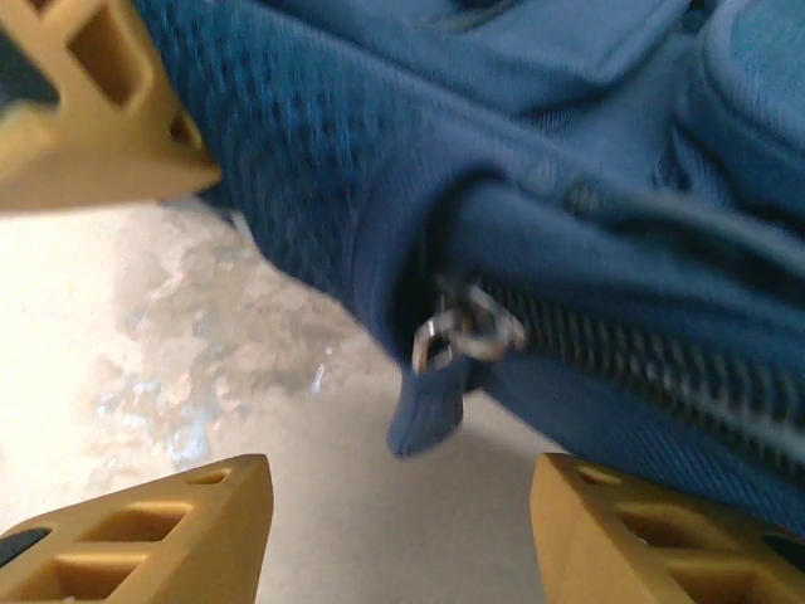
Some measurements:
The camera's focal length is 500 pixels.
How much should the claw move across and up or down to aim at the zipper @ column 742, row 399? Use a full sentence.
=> The horizontal and vertical correction to target the zipper @ column 742, row 399 is 0.035 m right and 0.040 m up.
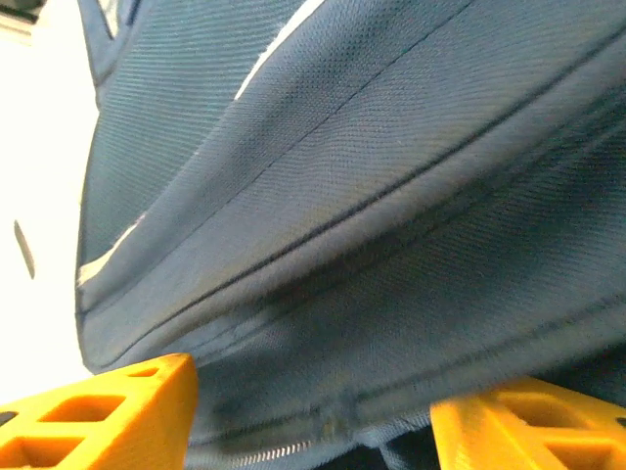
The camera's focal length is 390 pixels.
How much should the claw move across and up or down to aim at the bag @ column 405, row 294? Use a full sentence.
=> The horizontal and vertical correction to target the bag is 0.018 m right and 0.027 m up.
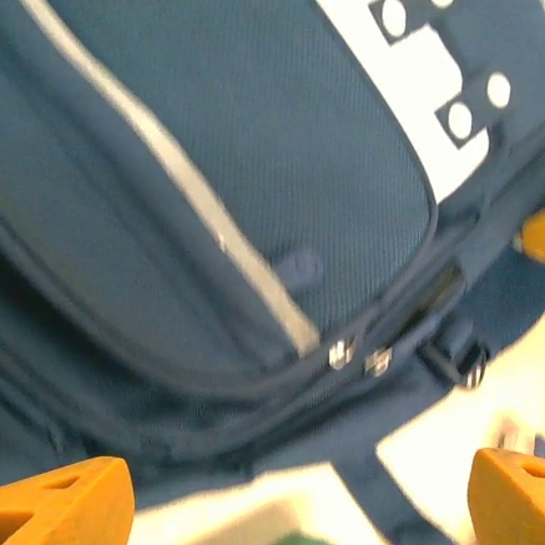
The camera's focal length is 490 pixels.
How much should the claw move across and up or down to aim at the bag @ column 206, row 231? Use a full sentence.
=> The horizontal and vertical correction to target the bag @ column 206, row 231 is 0.028 m left and 0.023 m up.
